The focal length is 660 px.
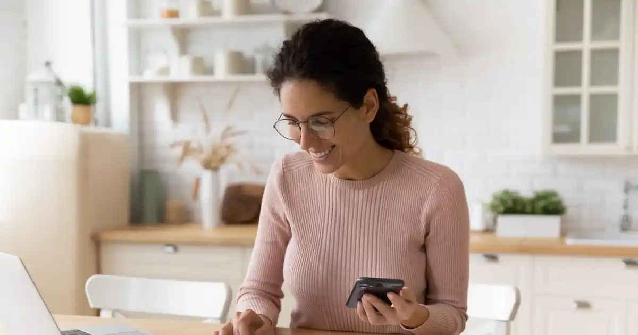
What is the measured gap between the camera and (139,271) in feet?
10.4

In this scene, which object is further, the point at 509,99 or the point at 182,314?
the point at 509,99

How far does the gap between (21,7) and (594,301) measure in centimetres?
322

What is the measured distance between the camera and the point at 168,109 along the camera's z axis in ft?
11.9

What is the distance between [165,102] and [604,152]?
228 cm

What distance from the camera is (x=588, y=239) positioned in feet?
9.60

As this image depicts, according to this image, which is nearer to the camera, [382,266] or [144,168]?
[382,266]

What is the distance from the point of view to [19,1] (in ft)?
11.7

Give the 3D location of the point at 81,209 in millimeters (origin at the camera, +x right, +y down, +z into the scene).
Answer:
(-1116, 196, 3088)

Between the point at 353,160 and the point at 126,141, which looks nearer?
the point at 353,160

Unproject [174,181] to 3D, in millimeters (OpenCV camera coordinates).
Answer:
(-815, 76, 3693)

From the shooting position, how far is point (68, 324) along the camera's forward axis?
1.65 meters

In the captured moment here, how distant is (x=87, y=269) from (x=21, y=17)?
1469 millimetres

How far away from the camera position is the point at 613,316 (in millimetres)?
2715

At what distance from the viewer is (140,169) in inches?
146

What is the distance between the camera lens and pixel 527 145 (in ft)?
10.8

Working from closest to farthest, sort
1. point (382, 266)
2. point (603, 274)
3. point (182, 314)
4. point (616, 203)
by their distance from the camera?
point (382, 266) < point (182, 314) < point (603, 274) < point (616, 203)

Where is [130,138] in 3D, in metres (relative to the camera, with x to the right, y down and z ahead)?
(-1.04, -0.16, 3.62)

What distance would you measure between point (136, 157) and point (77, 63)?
610 mm

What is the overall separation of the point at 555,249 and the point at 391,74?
1232mm

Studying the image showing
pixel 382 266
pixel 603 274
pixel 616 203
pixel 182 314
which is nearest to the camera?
pixel 382 266

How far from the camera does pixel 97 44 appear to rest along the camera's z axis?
365 cm

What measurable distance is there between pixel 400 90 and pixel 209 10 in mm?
1094
